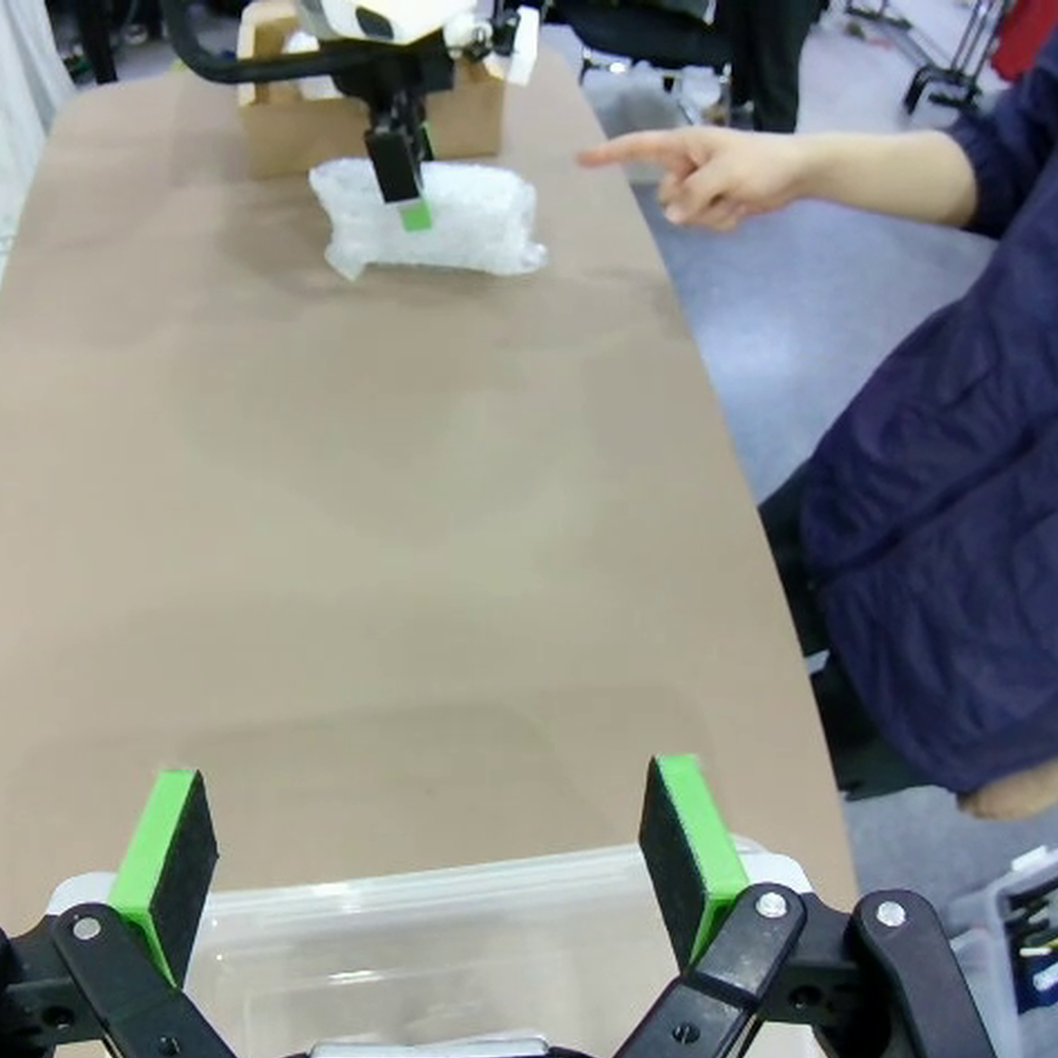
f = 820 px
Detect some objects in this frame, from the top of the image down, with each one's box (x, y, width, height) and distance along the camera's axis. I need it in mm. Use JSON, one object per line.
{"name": "cardboard box", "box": [239, 0, 267, 179], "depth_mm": 673}
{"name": "bubble wrap package", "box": [311, 159, 235, 121], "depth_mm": 594}

